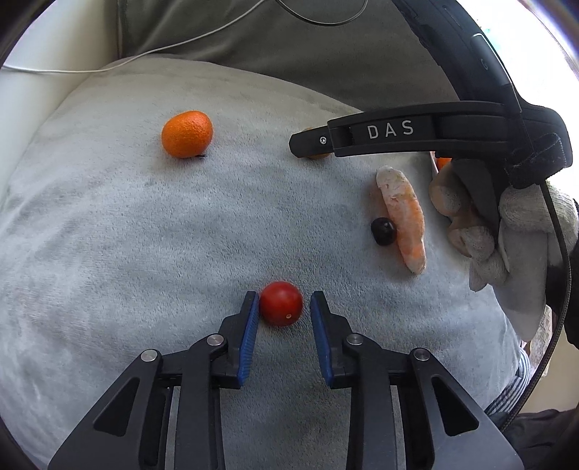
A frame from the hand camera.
**Question:** Which sits in front relative to the camera, the surface at column 467, row 289 or the surface at column 161, row 73? Answer in JSON.
**Answer:** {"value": "surface at column 161, row 73"}

**Question:** Estimate how far from the lens the surface at column 440, row 270 is. (Unit: cm) Answer in JSON.
**Answer:** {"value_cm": 19}

**Question:** Let me know the depth of the surface at column 132, row 97. (Unit: cm) Answer in JSON.
**Answer:** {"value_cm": 14}

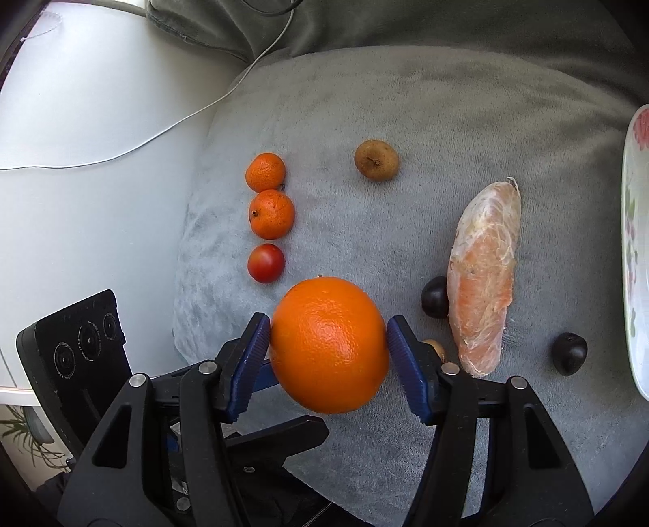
**Question:** Which sits in front relative to the camera, the surface at column 272, row 458 or the surface at column 519, row 295? Answer in JSON.
**Answer:** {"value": "surface at column 272, row 458"}

**Question:** Estimate how far from the lens the surface at column 288, row 77 is. (Unit: cm) Answer in JSON.
**Answer:** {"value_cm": 22}

**Question:** Let me know the depth of the surface at column 341, row 341. (Unit: cm) Answer in JSON.
**Answer:** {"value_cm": 10}

